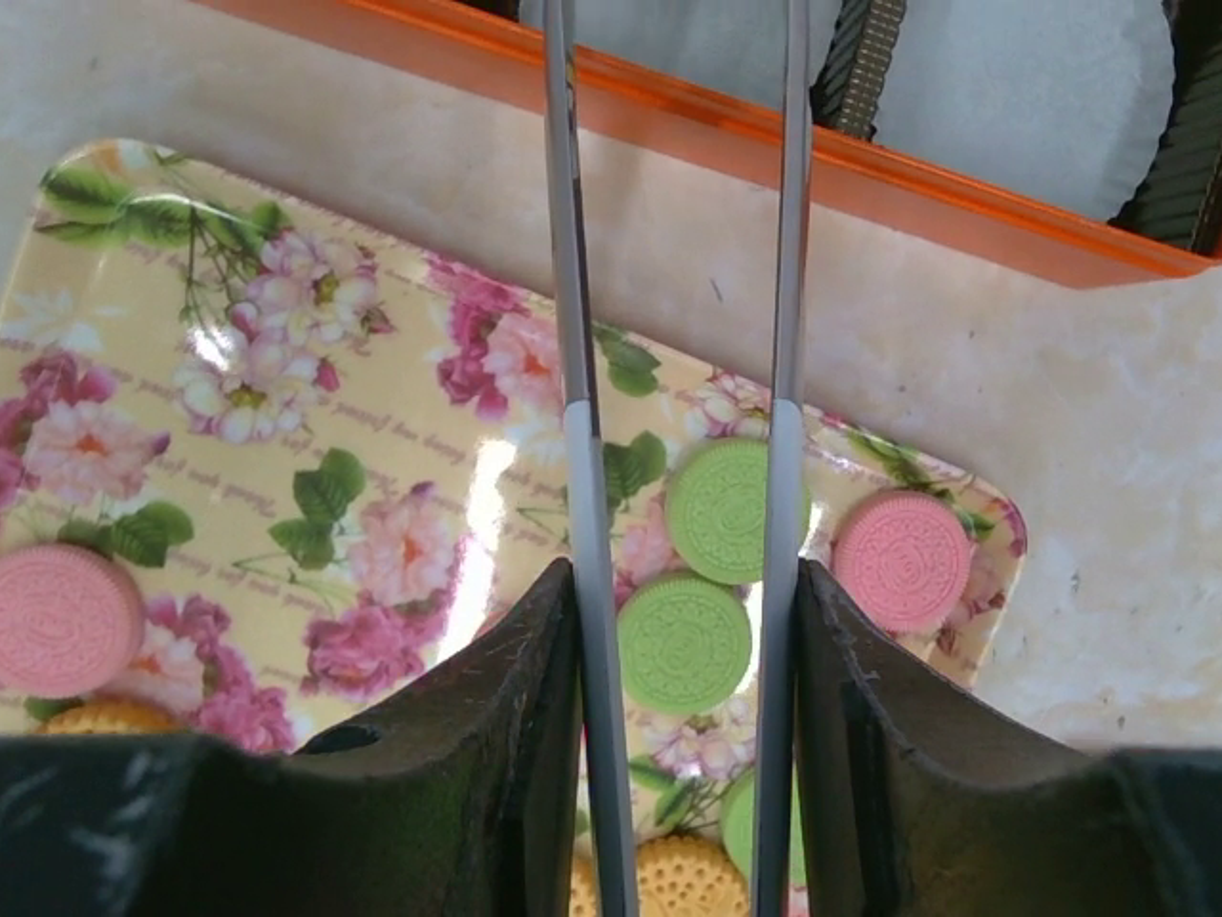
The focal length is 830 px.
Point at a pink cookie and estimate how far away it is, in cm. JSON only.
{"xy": [52, 600], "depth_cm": 23.0}
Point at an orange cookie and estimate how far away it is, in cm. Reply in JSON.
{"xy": [136, 715], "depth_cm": 23.6}
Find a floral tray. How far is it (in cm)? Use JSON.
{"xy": [264, 419], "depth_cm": 23.7}
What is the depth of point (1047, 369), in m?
0.271
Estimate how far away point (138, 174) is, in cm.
22.1
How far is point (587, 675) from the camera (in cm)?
11.8
